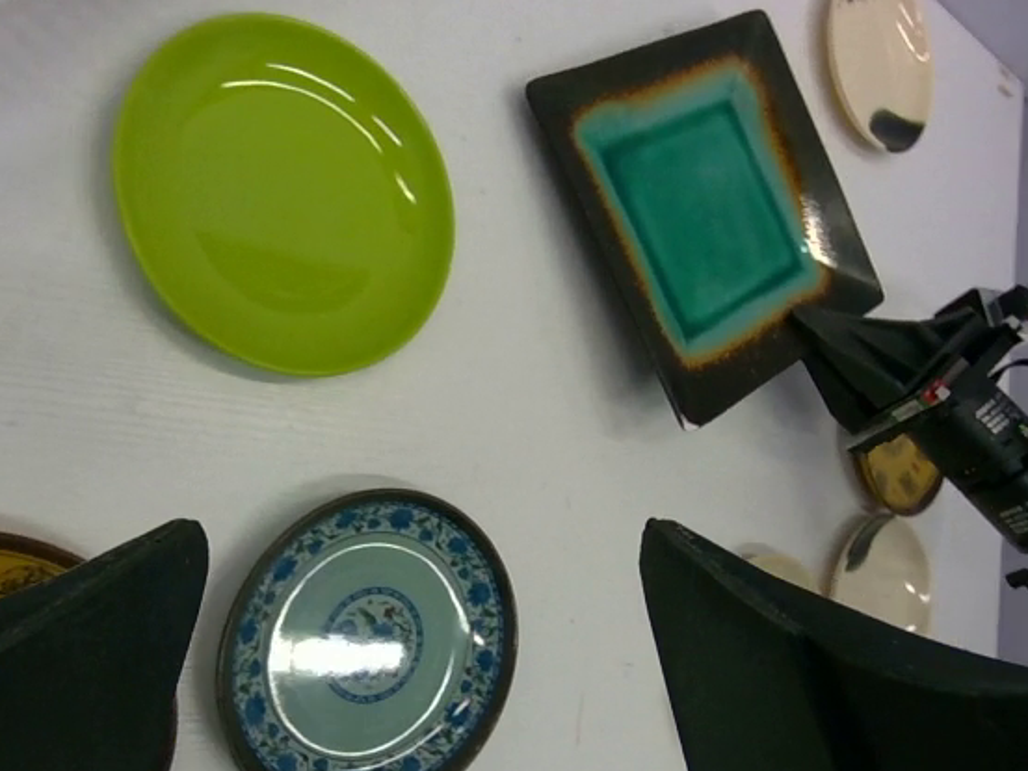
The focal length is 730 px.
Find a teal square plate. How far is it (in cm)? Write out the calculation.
Pixel: (681, 138)
Endpoints: (643, 48), (782, 370)
Size in the image = sqrt((782 - 643)^2 + (370 - 48)^2) = 351 px
True size: about 20.3 cm
Depth = focal length * true size / size in the image = 730 * 20.3 / 351 = 42.2 cm
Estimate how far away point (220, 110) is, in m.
0.290
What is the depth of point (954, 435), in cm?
41.5
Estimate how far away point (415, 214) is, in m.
0.339
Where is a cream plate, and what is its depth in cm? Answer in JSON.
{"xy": [880, 51], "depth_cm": 56.6}
